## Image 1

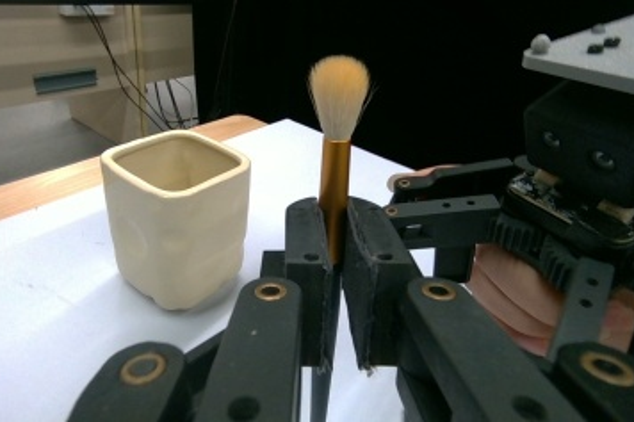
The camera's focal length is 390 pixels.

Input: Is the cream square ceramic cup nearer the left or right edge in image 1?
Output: left
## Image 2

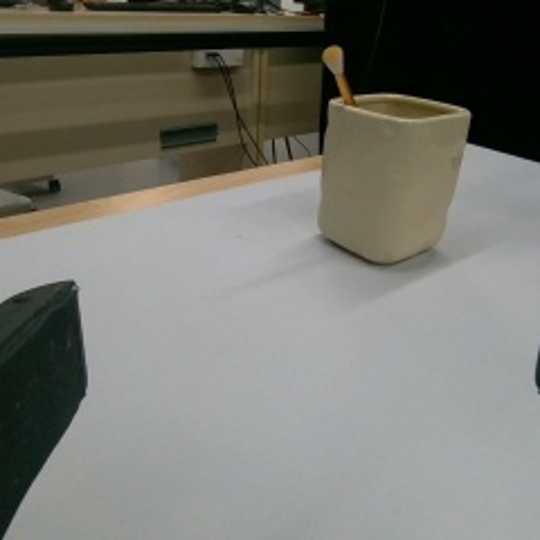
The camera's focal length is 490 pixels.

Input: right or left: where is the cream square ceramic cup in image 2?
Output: right
